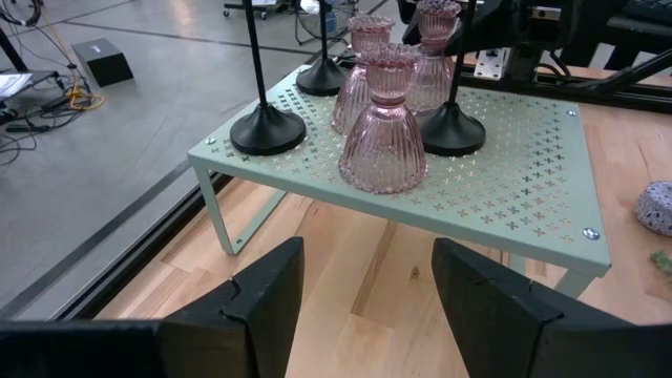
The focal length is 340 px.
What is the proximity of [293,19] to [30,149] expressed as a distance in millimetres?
2917

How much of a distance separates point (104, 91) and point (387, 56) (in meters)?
3.240

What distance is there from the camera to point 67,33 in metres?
3.617

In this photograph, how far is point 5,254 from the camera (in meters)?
1.475

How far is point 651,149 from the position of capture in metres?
0.508

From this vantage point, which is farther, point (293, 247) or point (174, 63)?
point (174, 63)

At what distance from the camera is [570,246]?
0.207 metres

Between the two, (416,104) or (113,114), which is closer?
(416,104)

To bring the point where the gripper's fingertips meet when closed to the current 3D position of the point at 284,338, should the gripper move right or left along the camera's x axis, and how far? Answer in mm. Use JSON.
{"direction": "left", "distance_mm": 24}

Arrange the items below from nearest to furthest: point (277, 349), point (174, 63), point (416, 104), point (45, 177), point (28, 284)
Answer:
point (277, 349)
point (416, 104)
point (28, 284)
point (45, 177)
point (174, 63)

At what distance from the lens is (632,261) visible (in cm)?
35.9

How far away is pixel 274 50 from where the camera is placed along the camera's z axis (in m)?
3.274

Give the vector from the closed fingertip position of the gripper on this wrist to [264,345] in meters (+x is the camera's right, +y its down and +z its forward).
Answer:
(-0.025, 0.012, -0.041)

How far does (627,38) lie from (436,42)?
797 mm

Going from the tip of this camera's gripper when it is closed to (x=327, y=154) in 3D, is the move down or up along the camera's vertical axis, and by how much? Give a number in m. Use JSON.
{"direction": "up", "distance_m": 0.051}

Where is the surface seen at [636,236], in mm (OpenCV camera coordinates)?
(341, 51, 384)

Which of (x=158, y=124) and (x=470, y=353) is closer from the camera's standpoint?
(x=470, y=353)

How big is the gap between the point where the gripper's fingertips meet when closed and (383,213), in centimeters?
13.7

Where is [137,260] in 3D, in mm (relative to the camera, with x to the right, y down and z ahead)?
(-219, 74, 366)

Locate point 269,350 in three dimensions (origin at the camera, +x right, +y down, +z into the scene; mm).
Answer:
(-15, 33, 72)

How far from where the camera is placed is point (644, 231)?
389 mm

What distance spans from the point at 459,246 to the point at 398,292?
0.261m

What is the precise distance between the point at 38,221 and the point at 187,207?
1.756m

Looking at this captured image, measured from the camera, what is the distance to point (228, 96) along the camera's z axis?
8.486 ft

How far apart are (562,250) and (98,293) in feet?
1.317

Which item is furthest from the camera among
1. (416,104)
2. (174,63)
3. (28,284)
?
(174,63)

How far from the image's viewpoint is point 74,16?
156.28 inches
